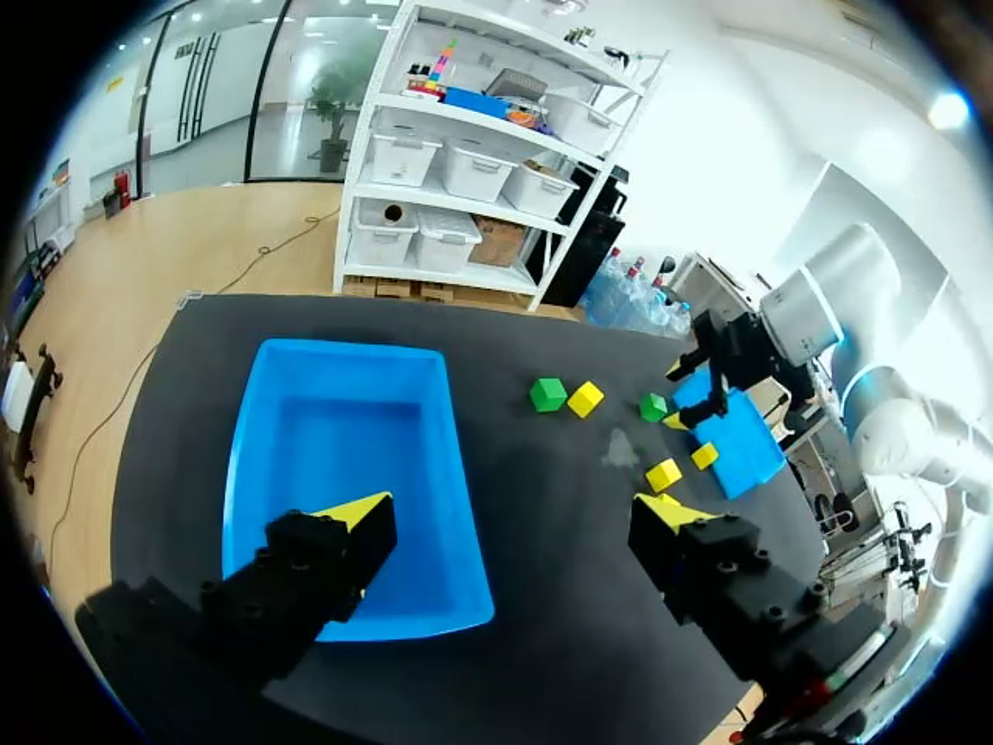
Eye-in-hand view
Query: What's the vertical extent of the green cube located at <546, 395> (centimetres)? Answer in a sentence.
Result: It stands 2.7 centimetres high.
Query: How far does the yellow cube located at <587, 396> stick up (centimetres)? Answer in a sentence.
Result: It's 2.8 centimetres tall.
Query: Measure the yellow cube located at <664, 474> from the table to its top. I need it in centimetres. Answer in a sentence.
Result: Its top is 3.1 centimetres up.
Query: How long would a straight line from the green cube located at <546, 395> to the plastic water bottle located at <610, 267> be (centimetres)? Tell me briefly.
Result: Around 179.6 centimetres.
